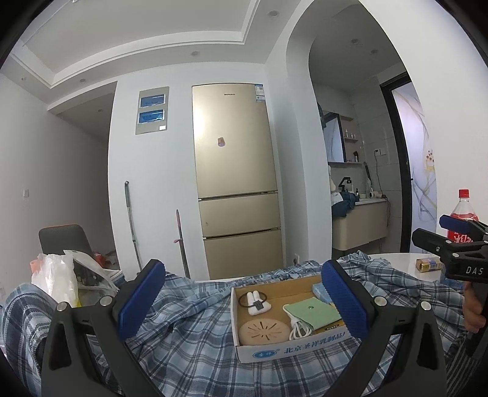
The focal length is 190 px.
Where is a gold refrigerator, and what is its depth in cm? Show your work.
Pixel: (236, 175)
Opposite edges: (197, 183), (275, 175)
Apparent size = sqrt((275 - 197)^2 + (183 - 175)^2) = 78 px
Real size ≈ 51.1 cm
Distance from the camera = focal length * real size / apparent size = 190 * 51.1 / 78 = 124.5 cm
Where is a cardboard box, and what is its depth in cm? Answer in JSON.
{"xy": [290, 291], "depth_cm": 37.2}
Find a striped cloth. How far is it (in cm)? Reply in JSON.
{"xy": [183, 346], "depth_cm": 22.4}
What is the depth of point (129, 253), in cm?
151.0
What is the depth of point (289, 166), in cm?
157.1
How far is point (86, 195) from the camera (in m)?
2.278
